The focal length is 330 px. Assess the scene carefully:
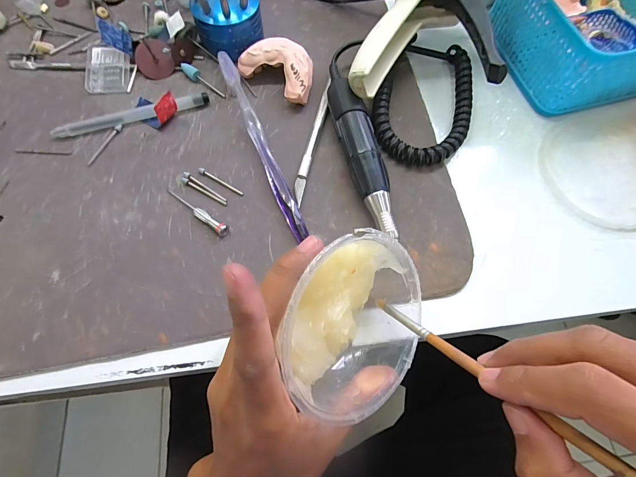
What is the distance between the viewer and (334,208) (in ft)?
0.83

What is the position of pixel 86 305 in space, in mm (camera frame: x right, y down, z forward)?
(-155, 45, 220)

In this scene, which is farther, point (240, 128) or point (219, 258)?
point (240, 128)

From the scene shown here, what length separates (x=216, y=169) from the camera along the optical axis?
0.26 meters

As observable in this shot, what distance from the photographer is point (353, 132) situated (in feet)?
0.82

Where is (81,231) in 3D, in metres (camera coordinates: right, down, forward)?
(-0.172, -0.005, 0.238)

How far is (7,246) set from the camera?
9.19 inches

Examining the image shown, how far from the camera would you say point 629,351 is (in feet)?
0.40

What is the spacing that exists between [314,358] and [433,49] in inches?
11.89

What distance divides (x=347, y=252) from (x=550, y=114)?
245 millimetres

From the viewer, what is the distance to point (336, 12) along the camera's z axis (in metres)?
0.33

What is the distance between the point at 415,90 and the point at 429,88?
20 mm

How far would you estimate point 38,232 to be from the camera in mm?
237

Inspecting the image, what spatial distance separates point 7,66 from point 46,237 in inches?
7.11

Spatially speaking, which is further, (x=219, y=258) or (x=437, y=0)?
(x=437, y=0)

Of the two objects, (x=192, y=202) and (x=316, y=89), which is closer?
(x=192, y=202)

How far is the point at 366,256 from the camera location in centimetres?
19.7

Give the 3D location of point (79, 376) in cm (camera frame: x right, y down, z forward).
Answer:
(-15.0, 8.7, 20.7)

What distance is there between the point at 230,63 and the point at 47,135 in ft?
0.52

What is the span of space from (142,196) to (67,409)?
0.92 m

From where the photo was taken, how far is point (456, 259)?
239mm
